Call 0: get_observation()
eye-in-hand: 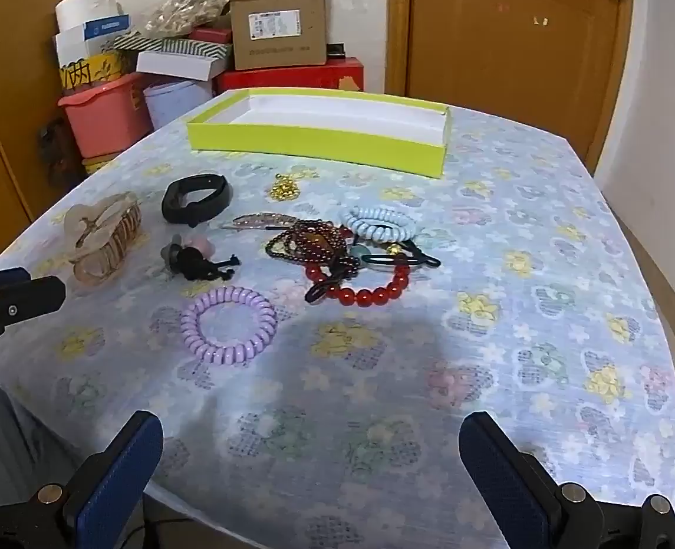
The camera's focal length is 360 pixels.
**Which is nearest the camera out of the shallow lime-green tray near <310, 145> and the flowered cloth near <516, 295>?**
the flowered cloth

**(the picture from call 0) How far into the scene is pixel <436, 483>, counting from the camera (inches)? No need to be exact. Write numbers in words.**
five inches

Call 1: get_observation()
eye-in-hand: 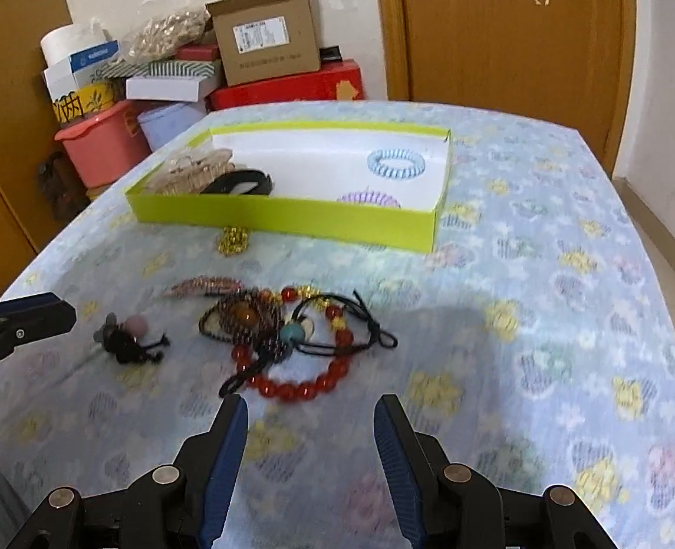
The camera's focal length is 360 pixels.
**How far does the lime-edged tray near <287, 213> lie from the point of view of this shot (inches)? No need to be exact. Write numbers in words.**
ten inches

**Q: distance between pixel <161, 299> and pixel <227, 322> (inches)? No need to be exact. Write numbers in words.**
three inches

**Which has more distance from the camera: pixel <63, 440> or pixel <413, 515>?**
pixel <63, 440>

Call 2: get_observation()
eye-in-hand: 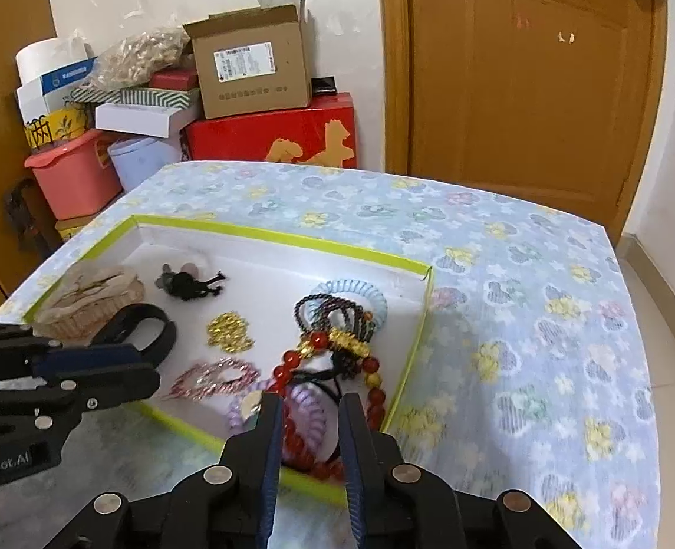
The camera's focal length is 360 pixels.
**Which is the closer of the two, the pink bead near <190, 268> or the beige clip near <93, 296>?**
the beige clip

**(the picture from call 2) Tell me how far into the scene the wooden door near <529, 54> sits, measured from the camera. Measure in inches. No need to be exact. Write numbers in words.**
twenty-nine inches

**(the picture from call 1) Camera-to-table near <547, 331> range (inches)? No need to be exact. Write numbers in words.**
seven inches

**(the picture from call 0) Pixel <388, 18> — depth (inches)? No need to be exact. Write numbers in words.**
thirty-five inches

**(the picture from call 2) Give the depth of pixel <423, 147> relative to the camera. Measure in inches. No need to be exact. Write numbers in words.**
thirty-seven inches

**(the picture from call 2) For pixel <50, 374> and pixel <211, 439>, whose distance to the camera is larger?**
pixel <211, 439>

